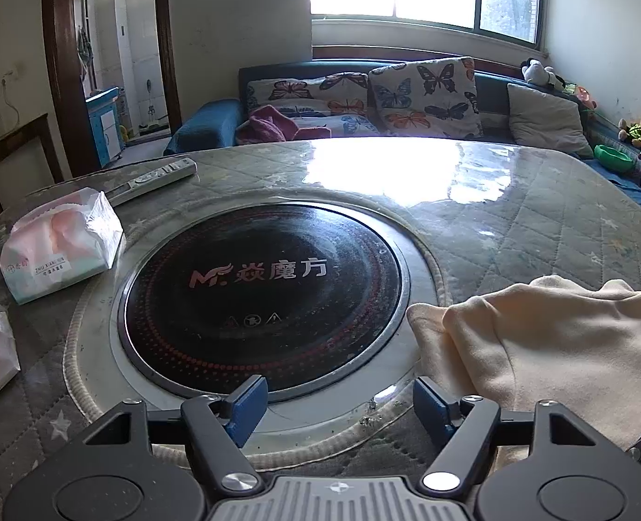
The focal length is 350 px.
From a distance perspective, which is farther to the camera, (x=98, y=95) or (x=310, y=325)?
(x=98, y=95)

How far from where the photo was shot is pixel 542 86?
1757 mm

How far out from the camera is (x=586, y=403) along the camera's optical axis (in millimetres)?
147

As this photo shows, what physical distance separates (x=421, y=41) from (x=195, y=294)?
8.866 feet

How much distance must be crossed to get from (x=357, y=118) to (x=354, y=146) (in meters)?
1.227

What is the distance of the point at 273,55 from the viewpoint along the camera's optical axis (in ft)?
5.500

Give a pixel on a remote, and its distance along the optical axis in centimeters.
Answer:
[157, 180], 42.0 centimeters

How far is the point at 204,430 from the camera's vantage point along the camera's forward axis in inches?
3.07

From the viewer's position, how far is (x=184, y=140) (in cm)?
112.3

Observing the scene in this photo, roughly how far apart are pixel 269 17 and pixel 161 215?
1.763 m

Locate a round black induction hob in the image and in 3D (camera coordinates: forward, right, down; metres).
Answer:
(259, 291), at (0.258, -0.046, 0.023)

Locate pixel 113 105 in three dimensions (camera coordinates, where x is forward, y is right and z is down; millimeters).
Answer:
(2628, -1975, -1535)

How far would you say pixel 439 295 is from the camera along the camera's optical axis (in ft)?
0.801

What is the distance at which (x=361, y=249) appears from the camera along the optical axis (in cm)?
30.0

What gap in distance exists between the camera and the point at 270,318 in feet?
0.772

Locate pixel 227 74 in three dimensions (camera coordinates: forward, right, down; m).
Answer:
(1.699, -0.530, -1.056)

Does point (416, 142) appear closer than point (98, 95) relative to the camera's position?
Yes

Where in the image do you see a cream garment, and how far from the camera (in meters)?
(567,343), 0.180 meters

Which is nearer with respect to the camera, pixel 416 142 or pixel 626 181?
pixel 416 142

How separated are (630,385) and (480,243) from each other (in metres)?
0.186
